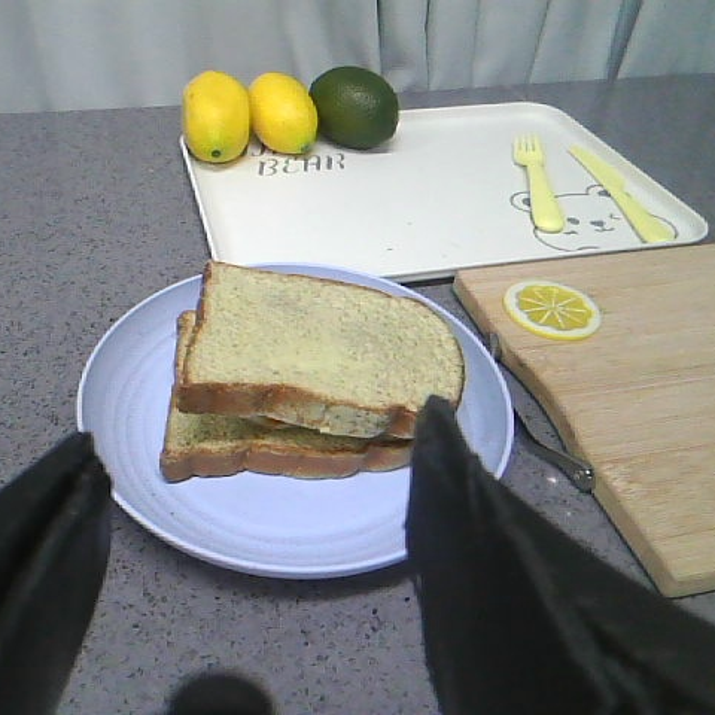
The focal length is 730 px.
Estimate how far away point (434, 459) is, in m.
0.110
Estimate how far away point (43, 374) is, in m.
0.436
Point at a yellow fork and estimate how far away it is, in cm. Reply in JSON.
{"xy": [529, 152], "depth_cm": 66.0}
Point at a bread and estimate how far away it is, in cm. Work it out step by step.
Location: (318, 353)
Opposite edges: (193, 335), (463, 377)
Size in pixels = √((463 − 193)² + (377 − 335)²) = 273 px
Real size ≈ 13.7 cm
Depth = focal length × real size / size in pixels = 730 × 13.7 / 273 = 36.6 cm
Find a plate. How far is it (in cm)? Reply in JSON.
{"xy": [264, 525], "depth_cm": 35.2}
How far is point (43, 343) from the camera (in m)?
0.458
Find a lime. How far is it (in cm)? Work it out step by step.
Location: (356, 105)
Opposite edges: (346, 66), (366, 147)
Size in pixels = √((366 − 346)² + (147 − 66)²) = 83 px
Real size ≈ 7.3 cm
Depth = focal length × real size / size in pixels = 730 × 7.3 / 83 = 64.2 cm
